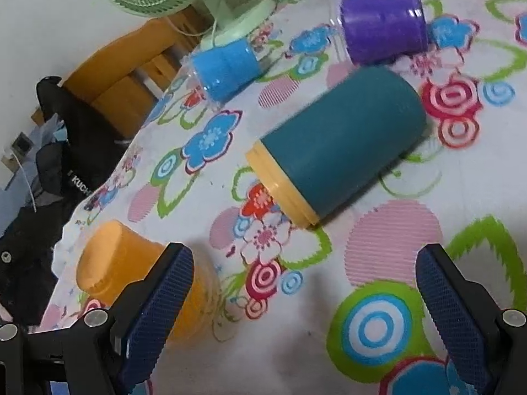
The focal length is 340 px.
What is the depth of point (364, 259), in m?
0.185
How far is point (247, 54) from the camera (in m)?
0.382
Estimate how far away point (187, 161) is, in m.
0.364
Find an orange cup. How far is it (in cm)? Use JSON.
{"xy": [118, 257], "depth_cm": 16.8}
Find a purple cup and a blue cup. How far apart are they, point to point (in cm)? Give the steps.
Purple cup: pixel (381, 26), depth ≈ 26.5 cm
Blue cup: pixel (225, 68), depth ≈ 37.9 cm
Offset in the image plane ≈ 15.7 cm
Depth offset = 37.9 − 26.5 = 11.4 cm
Distance = √(offset in the image plane² + depth offset²) = √(15.7² + 11.4²) = 19.4 cm
